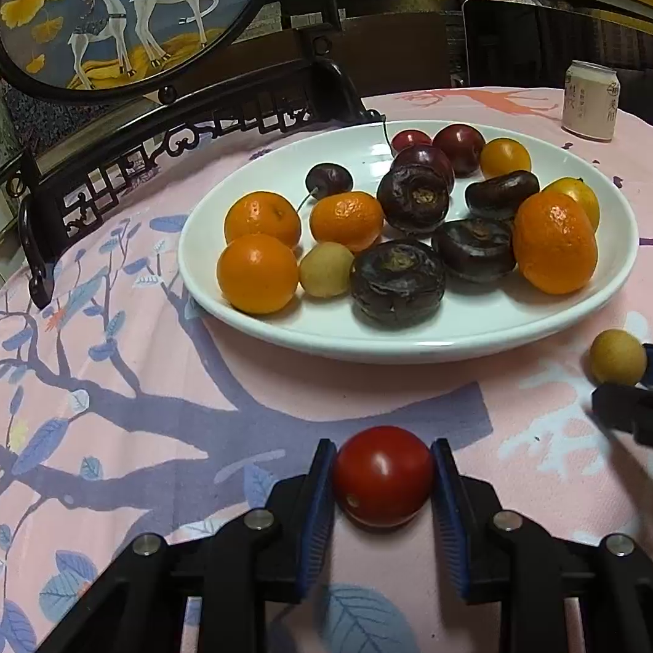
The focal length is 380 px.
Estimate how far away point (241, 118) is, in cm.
32.7
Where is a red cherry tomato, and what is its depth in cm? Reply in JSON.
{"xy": [382, 468], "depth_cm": 10.1}
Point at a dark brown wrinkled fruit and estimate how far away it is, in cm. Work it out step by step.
Position in the image: (399, 277)
Edges: (350, 283), (444, 283)
Span in pixels = 444 - 350 = 94 px
True span ~ 3.8 cm
Depth = focal length * true span / span in pixels = 380 * 3.8 / 94 = 15.4 cm
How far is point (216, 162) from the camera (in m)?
0.350
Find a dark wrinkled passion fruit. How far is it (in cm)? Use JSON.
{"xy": [474, 246], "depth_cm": 15.3}
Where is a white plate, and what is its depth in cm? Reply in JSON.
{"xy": [478, 321], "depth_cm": 15.6}
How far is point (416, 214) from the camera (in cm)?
18.7
